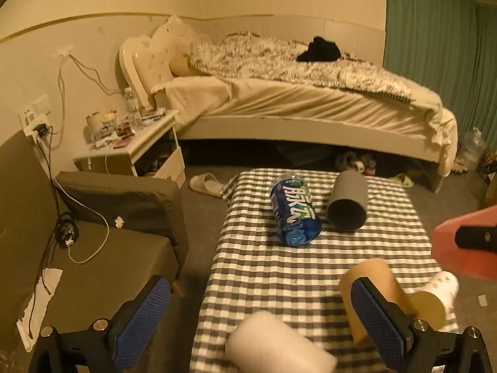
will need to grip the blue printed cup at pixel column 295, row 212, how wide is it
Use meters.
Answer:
0.058 m.
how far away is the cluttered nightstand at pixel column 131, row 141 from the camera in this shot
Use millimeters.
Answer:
756 mm.
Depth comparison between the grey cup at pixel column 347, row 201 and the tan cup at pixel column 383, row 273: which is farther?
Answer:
The grey cup.
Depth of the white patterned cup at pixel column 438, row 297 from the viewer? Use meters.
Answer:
0.193 m.
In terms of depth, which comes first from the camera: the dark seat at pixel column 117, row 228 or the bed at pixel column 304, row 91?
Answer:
The dark seat.
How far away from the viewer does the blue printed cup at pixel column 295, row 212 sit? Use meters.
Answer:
0.307 m.
